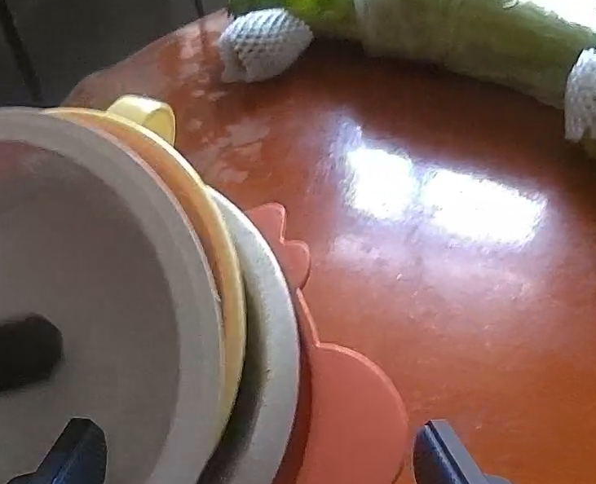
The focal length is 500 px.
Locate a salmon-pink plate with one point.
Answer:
(347, 429)

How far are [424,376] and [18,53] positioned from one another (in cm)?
120.3

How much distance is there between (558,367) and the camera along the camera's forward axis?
0.172m

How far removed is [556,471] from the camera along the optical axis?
0.470 ft

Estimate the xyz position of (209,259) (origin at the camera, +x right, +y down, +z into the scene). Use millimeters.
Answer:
(-19, 4, 105)

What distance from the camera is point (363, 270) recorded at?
220 millimetres

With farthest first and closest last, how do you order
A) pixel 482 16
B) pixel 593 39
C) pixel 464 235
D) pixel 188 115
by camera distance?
pixel 188 115
pixel 482 16
pixel 593 39
pixel 464 235

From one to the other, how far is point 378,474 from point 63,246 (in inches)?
3.79

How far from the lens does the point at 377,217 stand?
244 millimetres

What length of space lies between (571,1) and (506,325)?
250mm

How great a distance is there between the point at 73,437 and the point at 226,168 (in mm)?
212

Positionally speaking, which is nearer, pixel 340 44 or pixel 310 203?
pixel 310 203

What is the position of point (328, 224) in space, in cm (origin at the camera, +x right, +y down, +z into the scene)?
(1.5, -0.9, 24.4)

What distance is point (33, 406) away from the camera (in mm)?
117

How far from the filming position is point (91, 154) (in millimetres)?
102

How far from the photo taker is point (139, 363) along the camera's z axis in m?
0.117

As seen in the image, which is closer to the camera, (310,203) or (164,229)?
(164,229)

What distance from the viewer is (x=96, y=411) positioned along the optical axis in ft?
0.381
